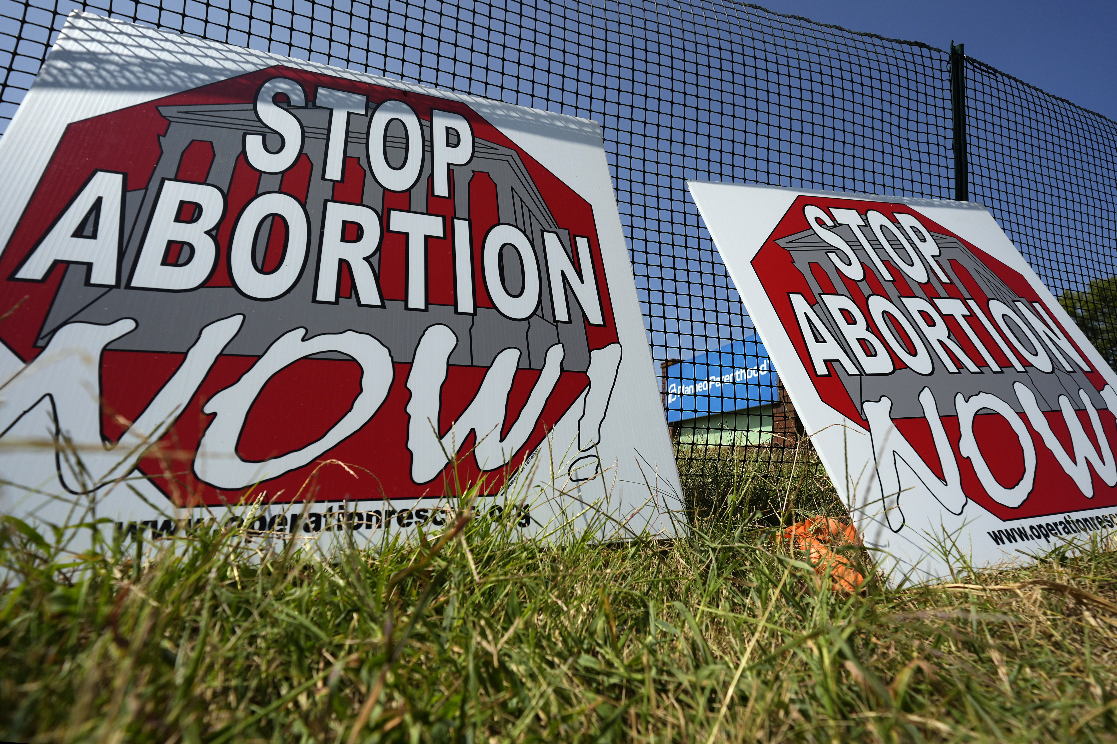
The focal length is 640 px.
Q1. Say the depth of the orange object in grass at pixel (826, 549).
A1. 89.5 centimetres

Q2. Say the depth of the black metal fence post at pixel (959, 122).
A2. 186.0 centimetres

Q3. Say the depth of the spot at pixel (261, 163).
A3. 102.5 centimetres

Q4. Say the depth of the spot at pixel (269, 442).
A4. 87.9 centimetres

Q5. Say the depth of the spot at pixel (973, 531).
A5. 100.0 centimetres

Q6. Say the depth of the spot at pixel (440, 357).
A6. 98.2 centimetres

